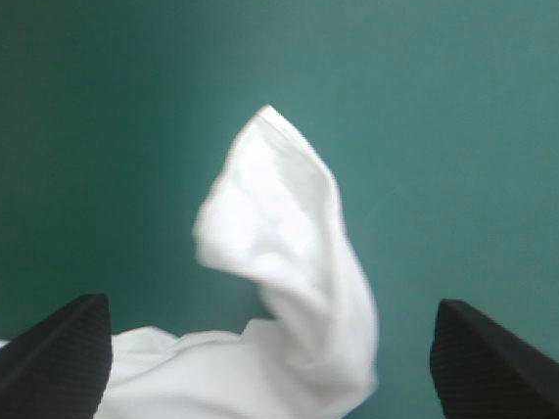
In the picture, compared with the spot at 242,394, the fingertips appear higher.
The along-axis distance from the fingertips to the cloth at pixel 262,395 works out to 5.4 inches.
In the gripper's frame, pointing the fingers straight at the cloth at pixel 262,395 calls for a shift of 0.2 inches to the left and 5.7 inches down.
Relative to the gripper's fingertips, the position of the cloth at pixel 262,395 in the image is lower.
